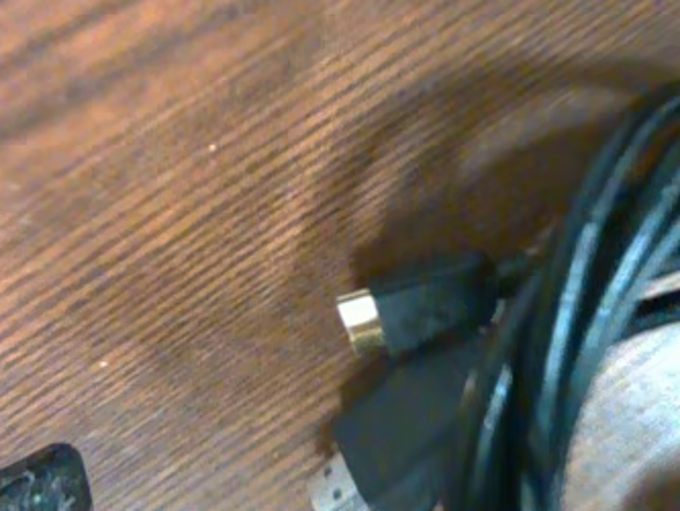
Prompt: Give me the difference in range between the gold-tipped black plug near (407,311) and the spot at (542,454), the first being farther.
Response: 2.7 centimetres.

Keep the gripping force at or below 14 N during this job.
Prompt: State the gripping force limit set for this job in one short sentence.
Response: The gripping force limit is 14 N.

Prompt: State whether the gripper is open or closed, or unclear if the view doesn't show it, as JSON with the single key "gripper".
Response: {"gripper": "unclear"}

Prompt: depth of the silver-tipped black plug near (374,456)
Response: 11.4 centimetres.

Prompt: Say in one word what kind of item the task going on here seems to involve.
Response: Cable

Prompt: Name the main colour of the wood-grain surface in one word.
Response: Brown

